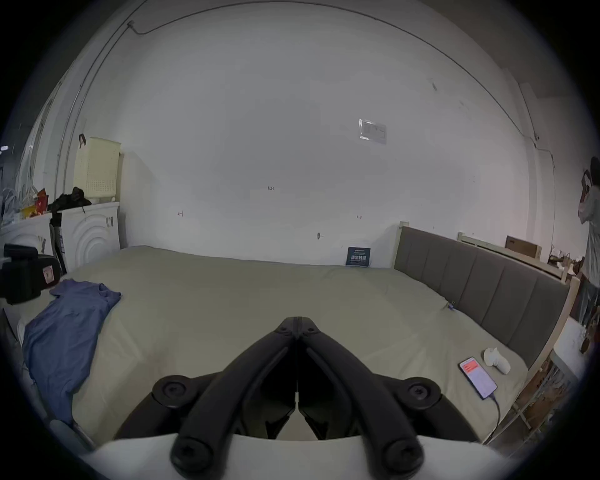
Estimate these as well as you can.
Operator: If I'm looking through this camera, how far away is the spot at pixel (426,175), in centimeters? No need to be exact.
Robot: 114 cm
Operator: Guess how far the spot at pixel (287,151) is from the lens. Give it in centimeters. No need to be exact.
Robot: 103 cm
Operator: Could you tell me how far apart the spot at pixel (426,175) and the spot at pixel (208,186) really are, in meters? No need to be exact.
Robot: 1.64 m
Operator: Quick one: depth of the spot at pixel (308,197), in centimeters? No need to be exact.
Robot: 111 cm
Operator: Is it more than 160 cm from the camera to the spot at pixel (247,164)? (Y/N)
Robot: N
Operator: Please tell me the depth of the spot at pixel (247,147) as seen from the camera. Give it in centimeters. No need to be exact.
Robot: 101 cm
